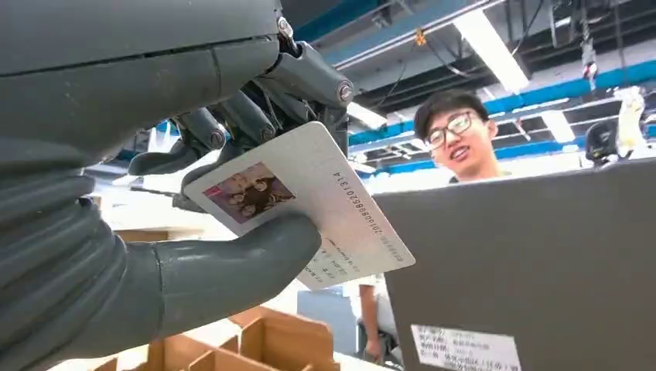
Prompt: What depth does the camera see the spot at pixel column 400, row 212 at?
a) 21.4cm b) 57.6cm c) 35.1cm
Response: a)

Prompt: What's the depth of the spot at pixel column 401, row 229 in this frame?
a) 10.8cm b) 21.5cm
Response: b)

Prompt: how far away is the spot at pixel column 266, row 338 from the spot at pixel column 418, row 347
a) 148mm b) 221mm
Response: a)

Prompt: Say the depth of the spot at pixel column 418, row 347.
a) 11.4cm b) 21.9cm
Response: b)

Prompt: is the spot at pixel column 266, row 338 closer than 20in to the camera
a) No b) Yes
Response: b)

